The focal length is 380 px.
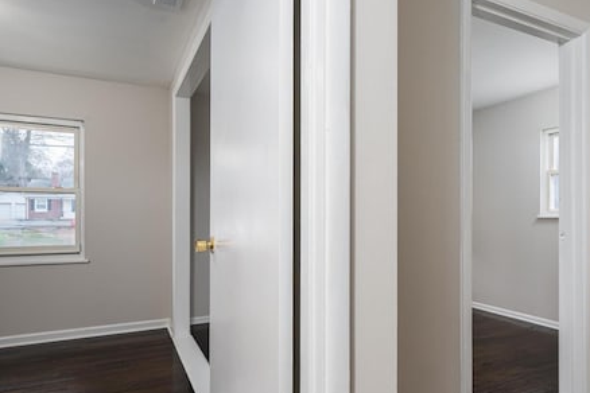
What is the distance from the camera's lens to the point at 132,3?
2361mm

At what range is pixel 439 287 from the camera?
136cm

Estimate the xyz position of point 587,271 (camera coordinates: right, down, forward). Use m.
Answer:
(1.41, 0.36, 1.71)

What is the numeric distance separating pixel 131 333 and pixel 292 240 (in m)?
3.40

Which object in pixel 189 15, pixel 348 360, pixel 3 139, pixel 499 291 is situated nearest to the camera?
pixel 348 360

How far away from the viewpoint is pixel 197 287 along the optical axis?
4208 mm

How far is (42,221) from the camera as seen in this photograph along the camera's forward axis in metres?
3.56

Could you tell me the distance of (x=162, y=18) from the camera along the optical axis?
8.30 feet

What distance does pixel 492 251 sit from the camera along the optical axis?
427 centimetres

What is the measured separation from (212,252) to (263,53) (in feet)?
2.81

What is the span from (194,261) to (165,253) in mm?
470

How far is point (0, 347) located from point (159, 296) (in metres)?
1.26

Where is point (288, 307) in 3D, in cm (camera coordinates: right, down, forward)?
(-1, 25, 86)

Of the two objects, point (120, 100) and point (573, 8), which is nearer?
point (573, 8)

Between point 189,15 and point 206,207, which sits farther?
point 206,207

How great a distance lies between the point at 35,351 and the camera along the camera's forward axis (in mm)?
3207

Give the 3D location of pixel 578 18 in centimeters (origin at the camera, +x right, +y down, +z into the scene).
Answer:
(134, -84, 175)

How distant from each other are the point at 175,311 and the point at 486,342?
8.93ft

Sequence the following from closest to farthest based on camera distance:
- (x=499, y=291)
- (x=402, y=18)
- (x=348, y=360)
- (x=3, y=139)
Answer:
(x=348, y=360)
(x=402, y=18)
(x=3, y=139)
(x=499, y=291)

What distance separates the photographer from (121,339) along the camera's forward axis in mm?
3480

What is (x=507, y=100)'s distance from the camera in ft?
13.4

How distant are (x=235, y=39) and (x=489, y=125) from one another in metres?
3.93

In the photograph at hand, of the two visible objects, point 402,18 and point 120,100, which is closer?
point 402,18
